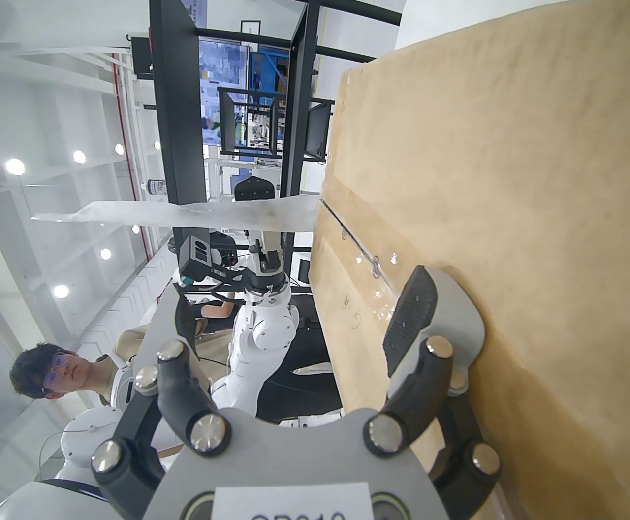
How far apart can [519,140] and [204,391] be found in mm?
120

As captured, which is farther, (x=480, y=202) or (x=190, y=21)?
(x=190, y=21)

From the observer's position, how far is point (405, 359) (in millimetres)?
77

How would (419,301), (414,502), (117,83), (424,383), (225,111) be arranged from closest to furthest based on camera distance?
1. (414,502)
2. (424,383)
3. (419,301)
4. (225,111)
5. (117,83)

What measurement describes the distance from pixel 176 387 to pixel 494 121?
0.418ft

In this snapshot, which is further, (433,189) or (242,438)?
(433,189)

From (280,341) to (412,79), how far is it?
38.4 centimetres

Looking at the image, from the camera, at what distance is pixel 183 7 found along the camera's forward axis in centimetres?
52.6

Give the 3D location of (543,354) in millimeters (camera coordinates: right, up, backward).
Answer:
(66, -27, -61)

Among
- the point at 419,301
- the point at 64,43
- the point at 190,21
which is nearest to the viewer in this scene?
the point at 419,301

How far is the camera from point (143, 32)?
2.199 meters

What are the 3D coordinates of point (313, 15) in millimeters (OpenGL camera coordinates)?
(13, 493, -453)

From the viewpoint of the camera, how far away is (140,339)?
794 mm

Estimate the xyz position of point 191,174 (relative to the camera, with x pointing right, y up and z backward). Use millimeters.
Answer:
(-339, 236, -683)

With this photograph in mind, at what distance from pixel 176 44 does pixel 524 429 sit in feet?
2.662

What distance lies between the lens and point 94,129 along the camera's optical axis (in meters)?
3.700

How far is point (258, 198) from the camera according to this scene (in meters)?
0.343

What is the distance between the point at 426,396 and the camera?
0.211ft

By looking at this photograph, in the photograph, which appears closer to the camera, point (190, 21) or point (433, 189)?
point (433, 189)

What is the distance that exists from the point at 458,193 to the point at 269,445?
0.335ft

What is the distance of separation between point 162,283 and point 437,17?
4999mm

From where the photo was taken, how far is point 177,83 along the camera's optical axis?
1.836 feet

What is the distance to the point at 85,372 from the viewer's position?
0.750 m
